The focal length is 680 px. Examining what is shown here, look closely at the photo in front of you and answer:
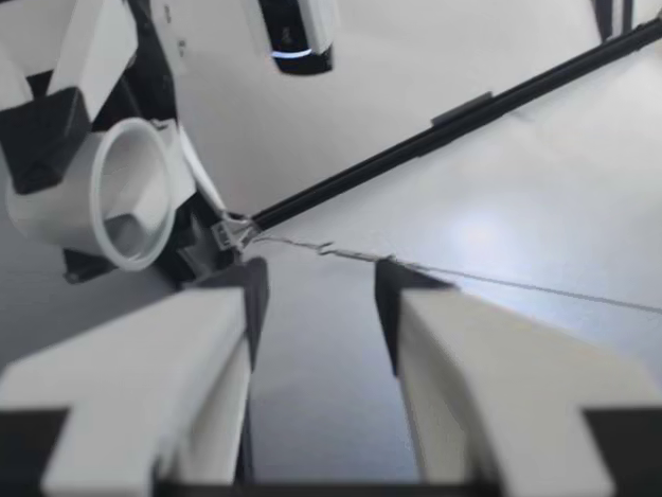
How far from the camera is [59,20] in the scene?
6.67 inches

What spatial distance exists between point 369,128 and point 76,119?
0.695m

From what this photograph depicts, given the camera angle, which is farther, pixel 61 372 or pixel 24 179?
pixel 24 179

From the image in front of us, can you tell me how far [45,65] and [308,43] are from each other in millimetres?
124

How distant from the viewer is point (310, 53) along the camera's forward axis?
0.894 feet

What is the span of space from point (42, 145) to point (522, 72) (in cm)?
76.2

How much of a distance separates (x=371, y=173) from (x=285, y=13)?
53.4cm

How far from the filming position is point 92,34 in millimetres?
160

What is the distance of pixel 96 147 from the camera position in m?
0.145

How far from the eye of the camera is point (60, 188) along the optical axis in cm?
14.1

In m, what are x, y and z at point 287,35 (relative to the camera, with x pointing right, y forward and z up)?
(-0.017, 0.265, 0.083)

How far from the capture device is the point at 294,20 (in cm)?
25.9

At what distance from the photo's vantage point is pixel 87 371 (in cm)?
7.0

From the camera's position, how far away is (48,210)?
14.2cm

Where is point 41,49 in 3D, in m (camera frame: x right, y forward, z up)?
(-0.071, 0.166, 0.049)

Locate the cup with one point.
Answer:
(107, 195)

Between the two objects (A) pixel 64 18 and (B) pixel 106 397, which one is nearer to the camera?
(B) pixel 106 397
